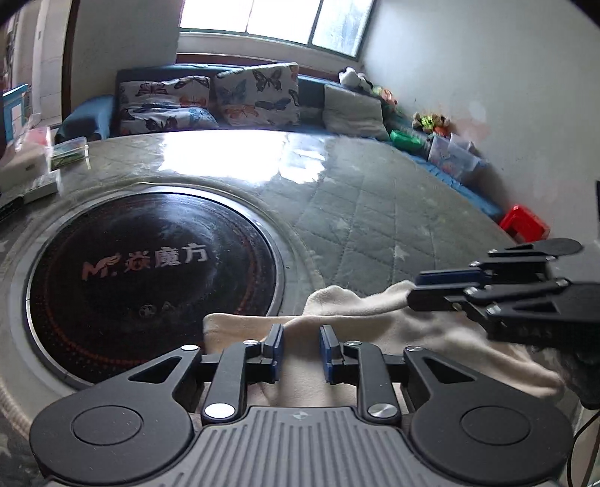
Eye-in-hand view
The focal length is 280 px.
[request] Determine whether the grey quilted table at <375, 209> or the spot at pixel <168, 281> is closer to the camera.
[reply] The spot at pixel <168, 281>.
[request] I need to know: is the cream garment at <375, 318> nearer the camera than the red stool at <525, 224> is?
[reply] Yes.
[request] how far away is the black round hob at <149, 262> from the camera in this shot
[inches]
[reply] 8.2 in.
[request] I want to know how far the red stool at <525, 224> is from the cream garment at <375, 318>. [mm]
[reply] 1782 mm.
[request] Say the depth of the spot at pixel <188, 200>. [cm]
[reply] 28.4 cm.
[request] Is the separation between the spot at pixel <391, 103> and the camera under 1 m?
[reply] No.
